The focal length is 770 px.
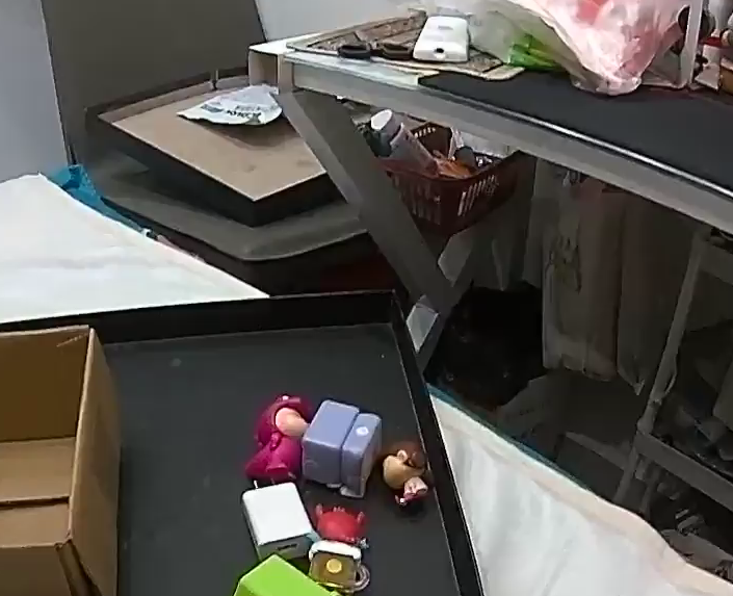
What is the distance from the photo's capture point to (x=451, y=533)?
482 millimetres

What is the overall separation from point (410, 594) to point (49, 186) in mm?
753

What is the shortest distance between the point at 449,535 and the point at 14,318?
474mm

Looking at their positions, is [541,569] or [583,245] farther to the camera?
[583,245]

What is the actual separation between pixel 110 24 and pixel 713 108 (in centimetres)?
88.8

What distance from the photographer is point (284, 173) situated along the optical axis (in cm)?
101.8

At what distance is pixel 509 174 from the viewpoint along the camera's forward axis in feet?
3.117

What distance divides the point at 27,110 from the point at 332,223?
51.93 inches

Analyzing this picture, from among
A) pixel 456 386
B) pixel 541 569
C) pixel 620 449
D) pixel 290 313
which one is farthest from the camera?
pixel 620 449

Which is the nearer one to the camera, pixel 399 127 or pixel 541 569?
pixel 541 569

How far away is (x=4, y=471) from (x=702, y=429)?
28.92 inches

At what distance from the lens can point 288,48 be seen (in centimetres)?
66.7

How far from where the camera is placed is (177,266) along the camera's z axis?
30.65 inches

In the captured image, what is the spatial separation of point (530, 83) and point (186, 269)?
1.277 feet

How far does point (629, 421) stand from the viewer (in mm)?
1115

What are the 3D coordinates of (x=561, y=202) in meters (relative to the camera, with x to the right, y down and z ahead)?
(0.227, -0.114, 0.878)

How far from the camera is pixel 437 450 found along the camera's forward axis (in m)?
0.526

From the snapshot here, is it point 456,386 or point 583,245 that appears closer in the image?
point 583,245

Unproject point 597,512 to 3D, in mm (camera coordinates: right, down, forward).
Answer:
(159, 137, 495)

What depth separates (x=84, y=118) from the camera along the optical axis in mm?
1091

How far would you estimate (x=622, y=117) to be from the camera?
534 mm

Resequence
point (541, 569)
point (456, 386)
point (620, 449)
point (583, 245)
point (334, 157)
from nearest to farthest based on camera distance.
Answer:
point (541, 569)
point (334, 157)
point (583, 245)
point (456, 386)
point (620, 449)

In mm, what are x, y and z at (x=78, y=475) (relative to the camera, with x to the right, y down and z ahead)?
(-154, 94, 389)
